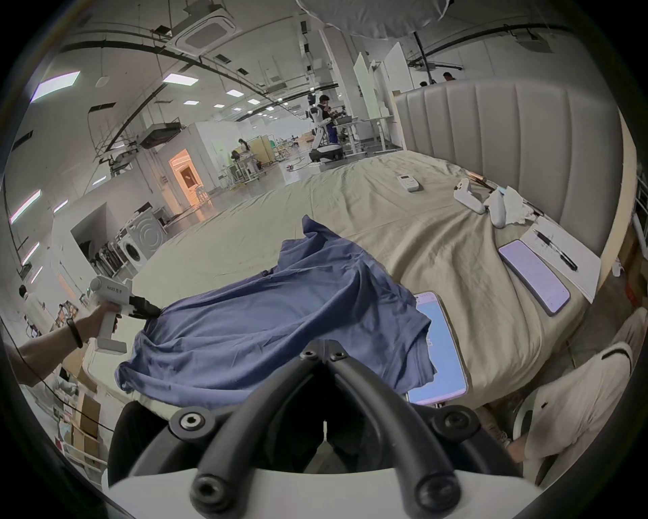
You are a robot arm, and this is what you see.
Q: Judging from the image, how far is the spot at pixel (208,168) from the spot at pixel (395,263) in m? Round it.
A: Around 7.7 meters
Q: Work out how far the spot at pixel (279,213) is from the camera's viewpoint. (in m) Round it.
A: Around 0.7 meters
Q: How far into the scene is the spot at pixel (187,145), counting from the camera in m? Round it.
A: Around 5.1 meters
